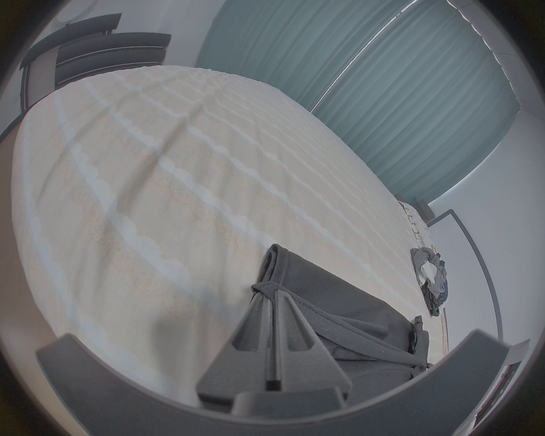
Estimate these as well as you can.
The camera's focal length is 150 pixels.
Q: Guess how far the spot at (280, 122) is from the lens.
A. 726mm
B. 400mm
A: B.
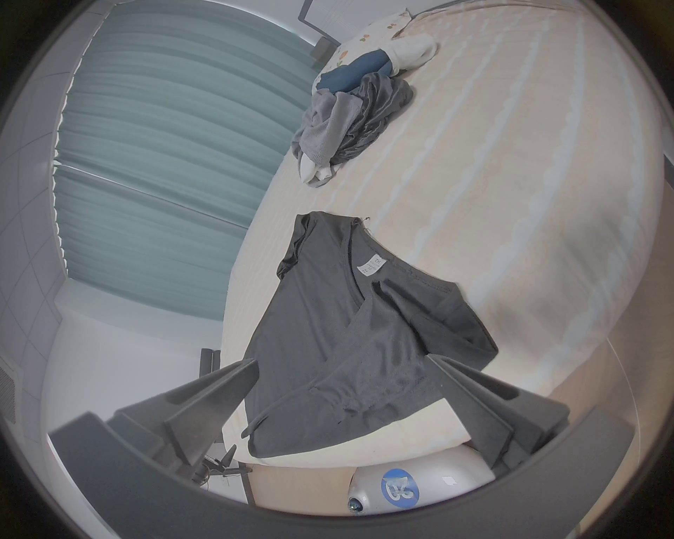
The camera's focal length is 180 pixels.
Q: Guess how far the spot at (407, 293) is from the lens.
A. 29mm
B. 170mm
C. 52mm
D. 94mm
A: B.
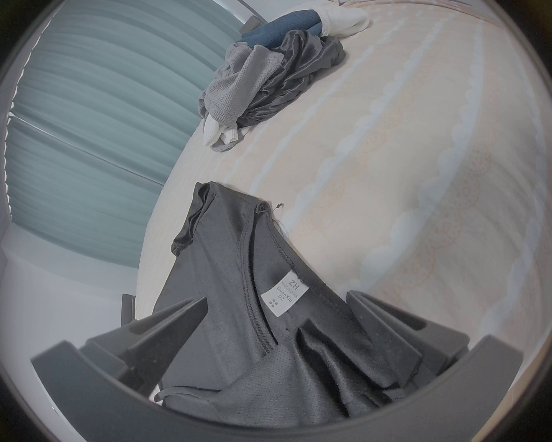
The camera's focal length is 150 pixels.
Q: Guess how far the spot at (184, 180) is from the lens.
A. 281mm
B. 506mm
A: B.
